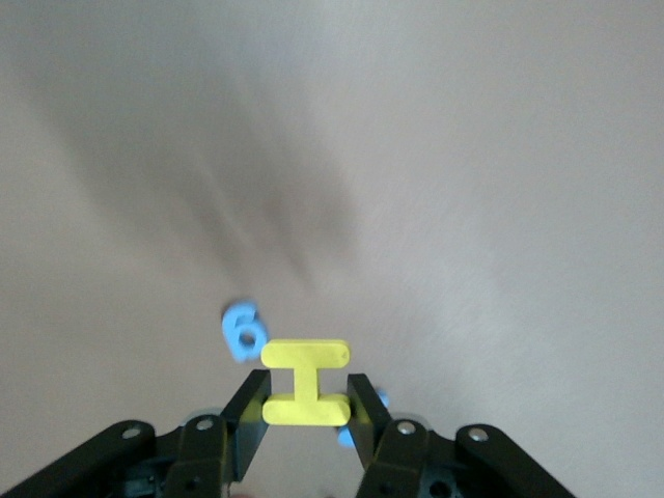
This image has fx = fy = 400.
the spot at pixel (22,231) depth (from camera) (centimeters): 24
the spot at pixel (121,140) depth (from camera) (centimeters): 22
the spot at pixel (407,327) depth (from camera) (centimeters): 25
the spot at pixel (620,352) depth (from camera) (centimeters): 25
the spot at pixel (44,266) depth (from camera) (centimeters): 24
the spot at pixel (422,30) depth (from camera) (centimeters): 21
